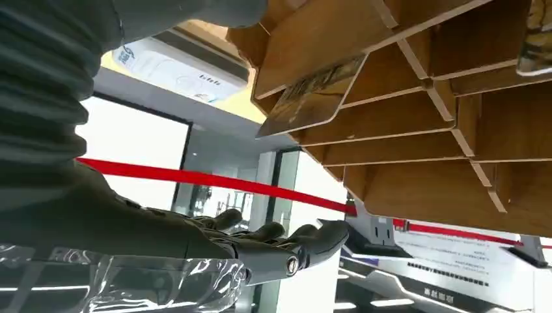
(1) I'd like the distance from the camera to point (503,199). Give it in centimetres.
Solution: approximately 15.8 centimetres
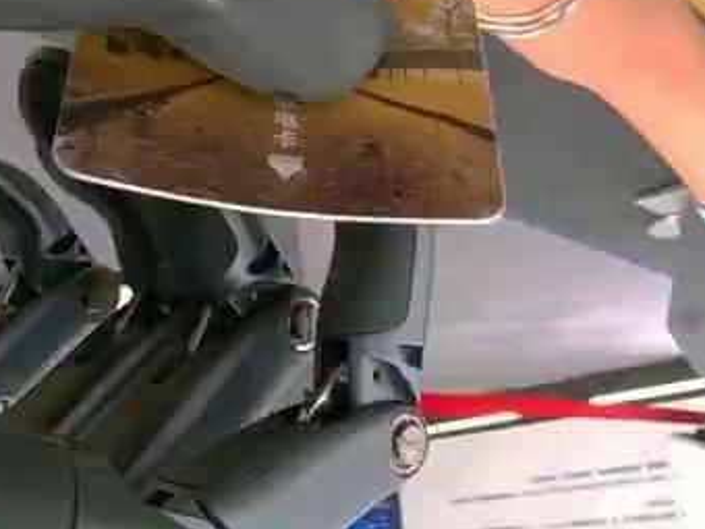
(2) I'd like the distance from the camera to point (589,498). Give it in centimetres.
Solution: approximately 691.0 centimetres
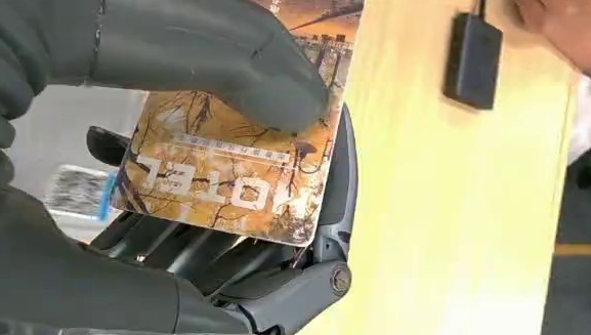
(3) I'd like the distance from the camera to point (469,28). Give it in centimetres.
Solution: approximately 36.1 centimetres
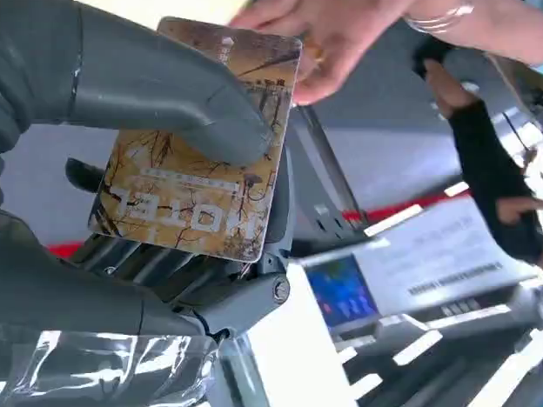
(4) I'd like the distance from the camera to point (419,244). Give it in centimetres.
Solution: approximately 703.5 centimetres
